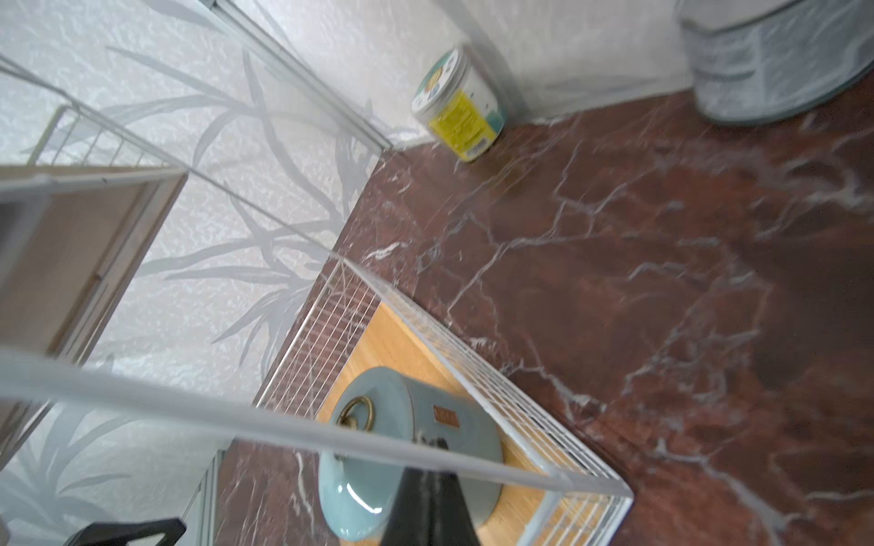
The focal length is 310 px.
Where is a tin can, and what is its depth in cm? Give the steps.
Pixel: (456, 105)
Edges: (428, 72), (495, 139)
Size in pixels = √((495 - 428)² + (139 - 72)²) = 95 px
True size ≈ 10.7 cm
Distance = focal length · true size / size in pixels = 310 · 10.7 / 95 = 34.9 cm
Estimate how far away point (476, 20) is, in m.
0.31
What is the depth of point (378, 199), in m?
0.57
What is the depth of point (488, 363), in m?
0.25
